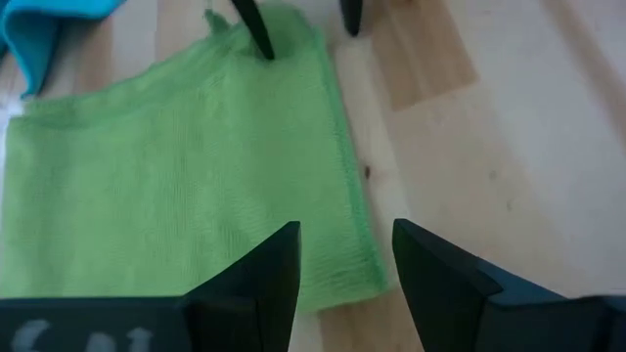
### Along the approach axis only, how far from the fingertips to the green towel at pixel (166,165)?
about 7.1 centimetres

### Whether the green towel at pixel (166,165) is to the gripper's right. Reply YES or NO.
NO

